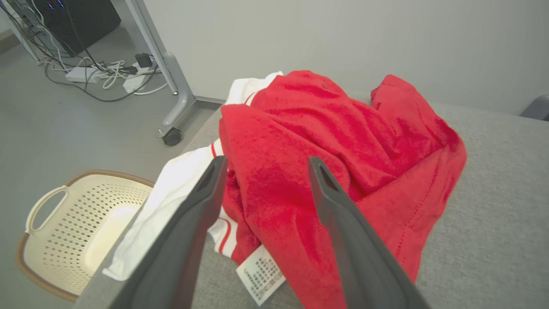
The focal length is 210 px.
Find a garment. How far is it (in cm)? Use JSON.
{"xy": [334, 137], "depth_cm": 17.2}
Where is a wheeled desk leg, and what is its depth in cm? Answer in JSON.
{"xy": [173, 90], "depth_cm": 83.0}
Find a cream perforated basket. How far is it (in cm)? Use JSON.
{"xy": [51, 240], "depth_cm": 45.0}
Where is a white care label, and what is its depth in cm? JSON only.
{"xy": [261, 274], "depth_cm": 13.7}
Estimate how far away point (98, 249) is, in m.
0.506
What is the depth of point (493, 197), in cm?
15.7
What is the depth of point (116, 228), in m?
0.534
